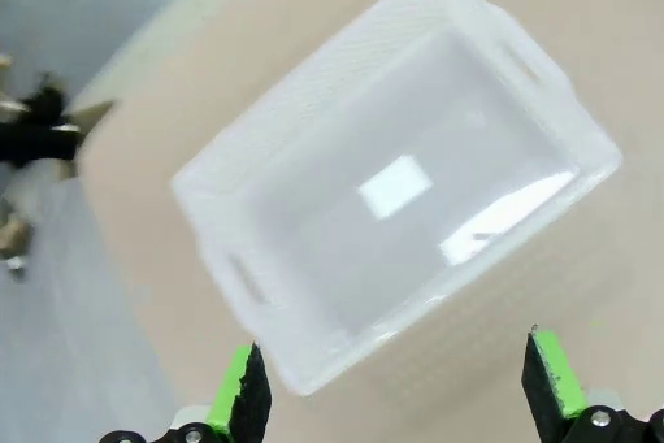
Please work out how wide the basket is. Measure in m. Answer: 0.214 metres
What depth would a depth sensor at the camera report for the basket, in m? Answer: 0.351 metres
